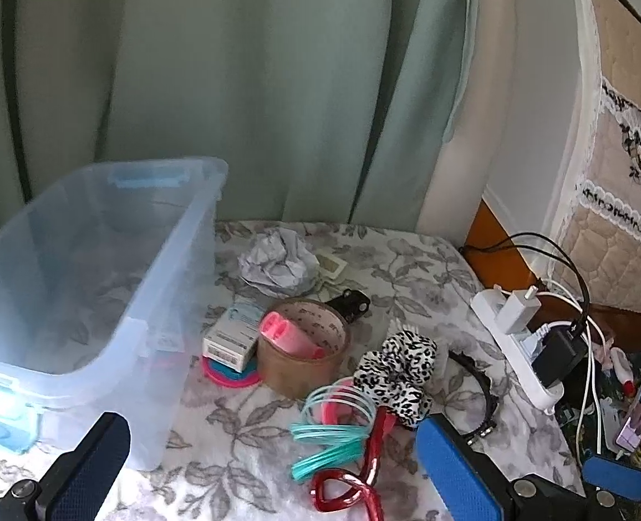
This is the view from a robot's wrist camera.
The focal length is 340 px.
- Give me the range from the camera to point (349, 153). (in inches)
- 18.4 inches
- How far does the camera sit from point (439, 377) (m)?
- 0.322 meters
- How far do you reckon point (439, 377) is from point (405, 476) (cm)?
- 10.9 centimeters
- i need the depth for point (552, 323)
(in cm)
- 33.6 centimeters
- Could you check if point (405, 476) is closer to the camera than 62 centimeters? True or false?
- true
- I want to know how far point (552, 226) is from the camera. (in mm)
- 372 millimeters
